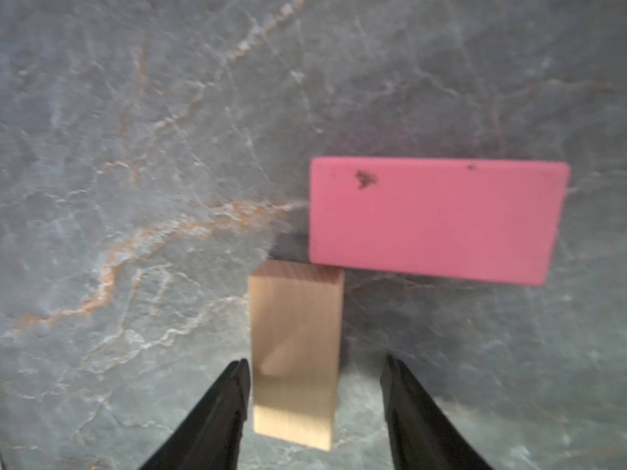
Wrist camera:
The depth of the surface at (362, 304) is 0.09 metres.
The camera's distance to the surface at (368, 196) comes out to 0.07 metres.
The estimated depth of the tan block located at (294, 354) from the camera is 0.08 metres.
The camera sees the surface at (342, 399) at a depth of 0.10 metres.
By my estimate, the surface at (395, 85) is 0.07 metres from the camera.
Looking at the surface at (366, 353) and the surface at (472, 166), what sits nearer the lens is the surface at (472, 166).
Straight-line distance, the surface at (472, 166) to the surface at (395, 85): 0.03 metres.
